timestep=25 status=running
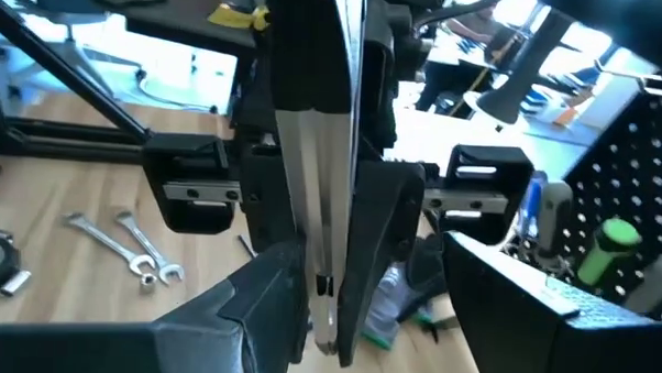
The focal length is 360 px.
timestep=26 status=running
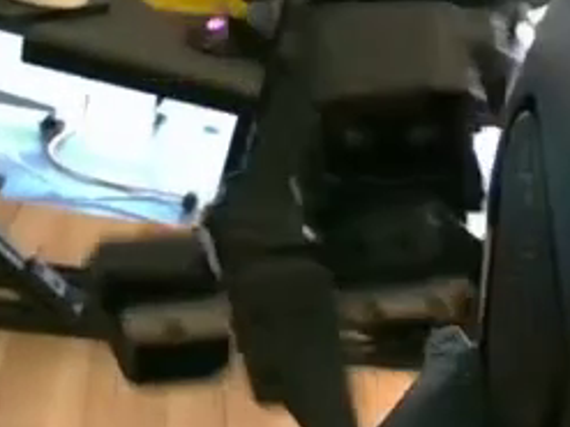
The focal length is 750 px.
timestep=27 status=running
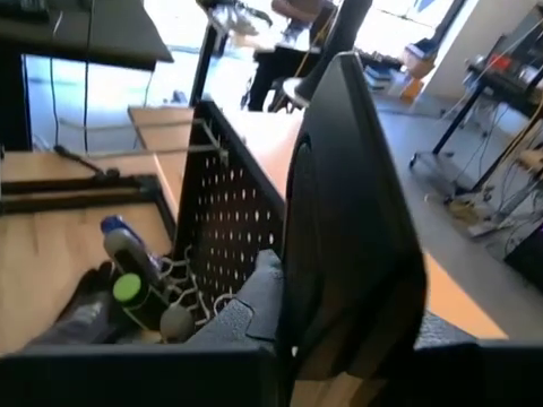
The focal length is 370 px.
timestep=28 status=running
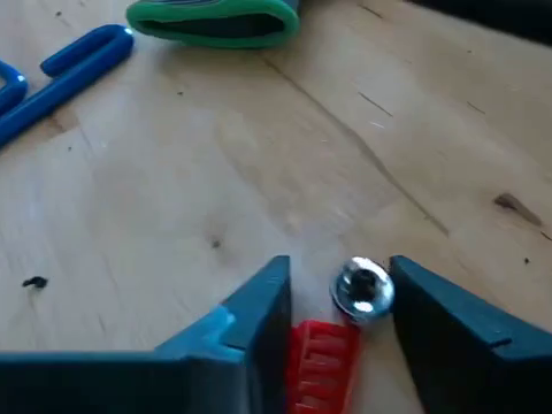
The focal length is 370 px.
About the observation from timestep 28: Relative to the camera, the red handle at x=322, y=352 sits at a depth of 96 millimetres.
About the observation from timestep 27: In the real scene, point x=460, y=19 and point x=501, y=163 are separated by 2278 millimetres, point to point.
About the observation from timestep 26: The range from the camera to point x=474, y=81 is 210 millimetres.
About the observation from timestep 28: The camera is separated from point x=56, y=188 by 141 millimetres.
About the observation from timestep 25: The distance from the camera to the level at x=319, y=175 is 99 millimetres.
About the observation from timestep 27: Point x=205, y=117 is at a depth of 319 millimetres.
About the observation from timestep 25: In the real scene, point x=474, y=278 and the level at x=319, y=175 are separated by 48 millimetres, point to point.
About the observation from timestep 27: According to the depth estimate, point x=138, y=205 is 792 millimetres from the camera.
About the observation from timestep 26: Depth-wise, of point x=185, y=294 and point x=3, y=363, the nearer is point x=185, y=294.
